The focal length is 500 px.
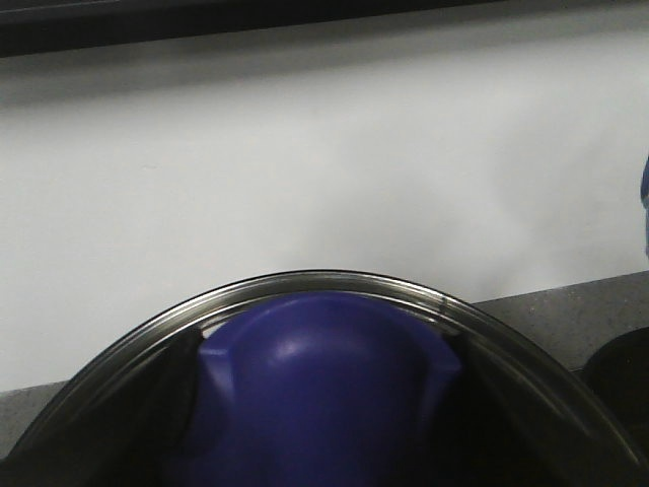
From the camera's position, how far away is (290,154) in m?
0.381

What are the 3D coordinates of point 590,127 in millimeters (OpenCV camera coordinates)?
(223, -81, 423)

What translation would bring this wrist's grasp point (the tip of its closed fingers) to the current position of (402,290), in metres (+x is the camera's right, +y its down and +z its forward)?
(0.024, -0.013, 0.036)

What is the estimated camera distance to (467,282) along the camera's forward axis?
0.497m

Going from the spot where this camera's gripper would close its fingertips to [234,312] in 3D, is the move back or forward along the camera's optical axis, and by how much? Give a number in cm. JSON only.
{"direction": "forward", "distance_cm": 3.2}

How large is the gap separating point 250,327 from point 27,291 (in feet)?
1.221

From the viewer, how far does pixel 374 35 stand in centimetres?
34.5

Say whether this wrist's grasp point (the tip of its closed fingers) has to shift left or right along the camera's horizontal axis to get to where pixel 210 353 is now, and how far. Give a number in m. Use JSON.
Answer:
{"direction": "left", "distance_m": 0.022}

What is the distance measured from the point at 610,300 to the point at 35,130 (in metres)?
0.528

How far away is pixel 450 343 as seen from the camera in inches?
4.20

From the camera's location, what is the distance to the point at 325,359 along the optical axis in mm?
104

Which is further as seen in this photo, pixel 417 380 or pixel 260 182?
pixel 260 182

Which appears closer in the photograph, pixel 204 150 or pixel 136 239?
pixel 204 150

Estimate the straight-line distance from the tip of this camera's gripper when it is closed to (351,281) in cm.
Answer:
3.9

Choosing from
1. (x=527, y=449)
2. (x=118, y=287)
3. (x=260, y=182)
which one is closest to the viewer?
(x=527, y=449)

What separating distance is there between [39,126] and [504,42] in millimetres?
328

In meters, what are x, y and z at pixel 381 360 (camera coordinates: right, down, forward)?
(0.012, 0.028, 0.103)

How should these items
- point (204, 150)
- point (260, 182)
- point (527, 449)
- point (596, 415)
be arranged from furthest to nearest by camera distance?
point (260, 182), point (204, 150), point (596, 415), point (527, 449)

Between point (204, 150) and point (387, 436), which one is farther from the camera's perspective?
point (204, 150)

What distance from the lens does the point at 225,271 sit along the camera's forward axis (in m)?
0.429

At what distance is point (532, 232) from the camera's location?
1.562ft

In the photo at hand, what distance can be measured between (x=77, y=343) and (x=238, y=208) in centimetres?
19.3

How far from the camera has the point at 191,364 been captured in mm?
100

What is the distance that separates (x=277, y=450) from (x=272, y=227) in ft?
1.058

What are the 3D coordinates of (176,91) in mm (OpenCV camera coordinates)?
(-99, -88, 337)

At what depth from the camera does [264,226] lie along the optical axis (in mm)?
412

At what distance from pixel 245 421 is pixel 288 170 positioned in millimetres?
302
